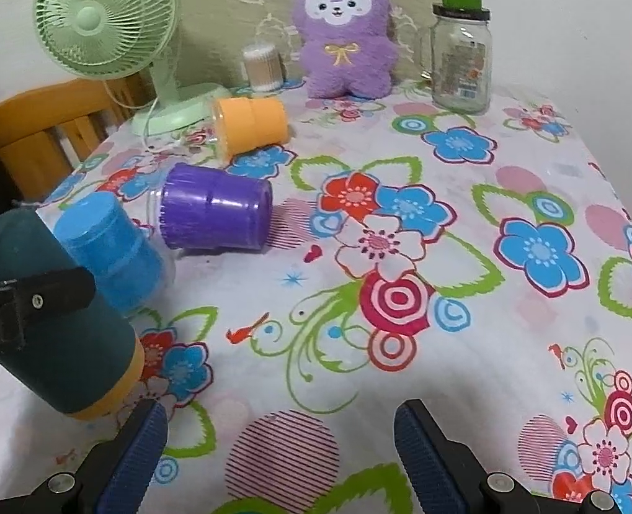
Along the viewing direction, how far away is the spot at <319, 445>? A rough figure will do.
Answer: 18 centimeters
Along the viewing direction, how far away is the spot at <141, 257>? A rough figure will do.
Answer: 25 centimeters
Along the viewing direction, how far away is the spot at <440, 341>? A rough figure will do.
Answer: 22 centimeters
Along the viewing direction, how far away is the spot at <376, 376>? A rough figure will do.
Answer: 20 centimeters
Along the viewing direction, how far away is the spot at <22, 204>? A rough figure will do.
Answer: 87 centimeters
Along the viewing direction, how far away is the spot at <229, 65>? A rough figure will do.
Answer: 61 centimeters
